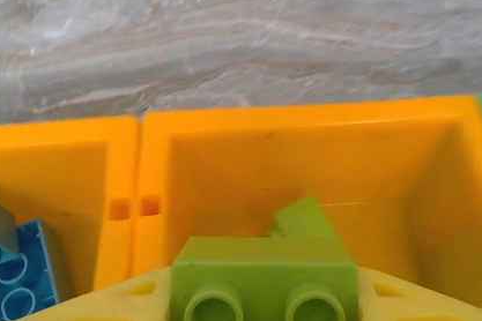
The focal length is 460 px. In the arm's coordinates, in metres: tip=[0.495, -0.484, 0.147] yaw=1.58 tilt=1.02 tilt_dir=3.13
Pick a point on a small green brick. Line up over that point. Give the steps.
Small green brick: pixel (265, 316)
Where the gripper would land: (262, 294)
Gap right in the image ~ 0.000 m
Gap up in the image ~ -0.006 m
Image right, in the arm's axes = (cos(yaw), sin(yaw)) = (cos(1.58), sin(1.58)) = (-0.009, 1.000)
Image up, in the arm's axes = (-sin(yaw), cos(yaw)) = (-1.000, -0.009)
Move = gap right * image right + gap up * image up = 0.000 * (-0.009, 1.000) + (-0.006) * (-1.000, -0.009) = (0.006, 0.000) m
New position = tip + move = (0.495, -0.484) + (0.006, 0.000) = (0.501, -0.484) m
Distance to move = sqrt(0.006**2 + 0.000**2) = 0.006 m
Lined up before the move (within 0.02 m)? 0.006 < 0.02, so yes
